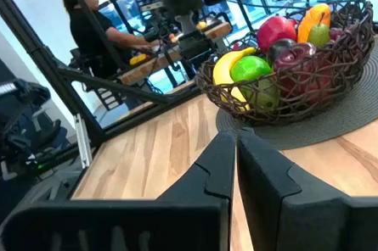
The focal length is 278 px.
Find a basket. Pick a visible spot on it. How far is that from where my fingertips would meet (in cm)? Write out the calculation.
Where the fingertips would meet: pixel (241, 145), depth ≈ 10.9 cm
Basket: pixel (300, 65), depth ≈ 36.8 cm
Forward = object depth - fingertip depth = 36.8 - 10.9 = 25.9 cm
Right of the fingertips ≈ 10.3 cm
Down from the fingertips ≈ -6.3 cm
Total distance = sqrt(forward^2 + right^2 + down^2) = sqrt(25.9^2 + 10.3^2 + (-6.3)^2) = 28.6 cm
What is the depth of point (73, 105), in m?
0.765
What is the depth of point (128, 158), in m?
0.627
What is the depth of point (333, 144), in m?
0.353
